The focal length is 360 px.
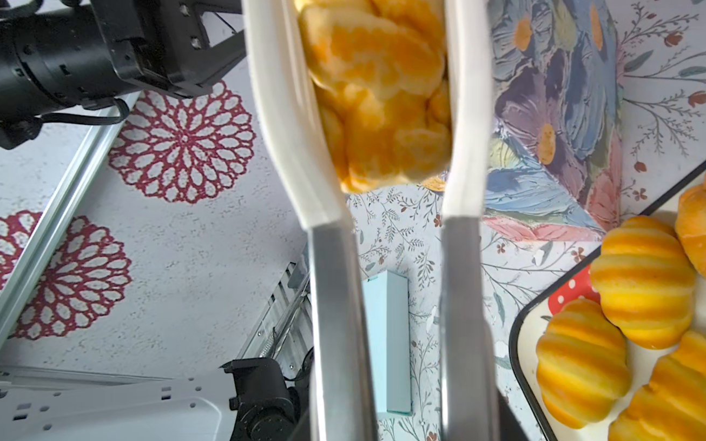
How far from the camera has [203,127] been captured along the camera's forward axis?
0.624 metres

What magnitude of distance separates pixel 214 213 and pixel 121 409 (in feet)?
1.151

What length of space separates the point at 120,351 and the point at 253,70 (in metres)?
0.803

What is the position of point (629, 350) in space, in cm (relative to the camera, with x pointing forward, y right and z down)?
(27.1, 22.5, 9.9)

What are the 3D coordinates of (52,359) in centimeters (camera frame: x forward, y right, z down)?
(69.4, -47.4, 20.4)

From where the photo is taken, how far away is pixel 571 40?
0.745 ft

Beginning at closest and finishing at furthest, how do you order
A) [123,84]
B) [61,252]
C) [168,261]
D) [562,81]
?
1. [562,81]
2. [123,84]
3. [61,252]
4. [168,261]

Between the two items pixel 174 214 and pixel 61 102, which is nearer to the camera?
pixel 61 102

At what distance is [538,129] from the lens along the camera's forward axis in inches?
8.48

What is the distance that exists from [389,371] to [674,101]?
1.303 ft

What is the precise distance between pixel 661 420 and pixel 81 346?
0.806 metres

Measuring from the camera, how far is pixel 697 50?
0.286 metres

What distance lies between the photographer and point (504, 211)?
309 mm

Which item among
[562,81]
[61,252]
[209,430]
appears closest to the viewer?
[562,81]

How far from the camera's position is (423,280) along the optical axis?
18.90 inches

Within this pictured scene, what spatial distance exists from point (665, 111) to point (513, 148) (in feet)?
0.707

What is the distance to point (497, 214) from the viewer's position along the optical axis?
32.1cm

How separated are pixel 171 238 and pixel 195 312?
15.6cm

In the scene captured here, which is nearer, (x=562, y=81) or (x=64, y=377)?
(x=562, y=81)

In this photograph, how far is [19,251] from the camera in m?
0.606

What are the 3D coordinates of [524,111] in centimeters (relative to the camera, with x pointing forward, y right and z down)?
(20.3, 10.5, -6.2)

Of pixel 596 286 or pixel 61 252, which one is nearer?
pixel 596 286

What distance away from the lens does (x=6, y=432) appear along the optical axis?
0.353 m
